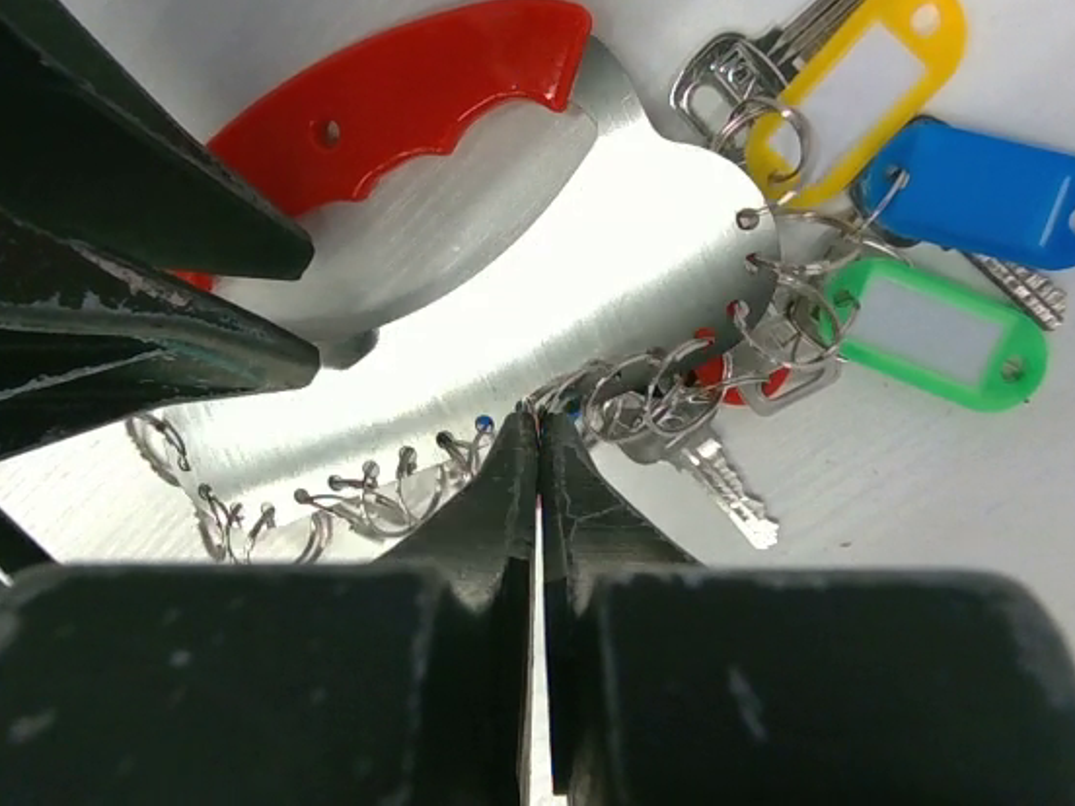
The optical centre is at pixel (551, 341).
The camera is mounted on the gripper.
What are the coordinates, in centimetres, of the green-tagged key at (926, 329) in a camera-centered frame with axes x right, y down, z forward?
(7.7, -0.2, 15.6)
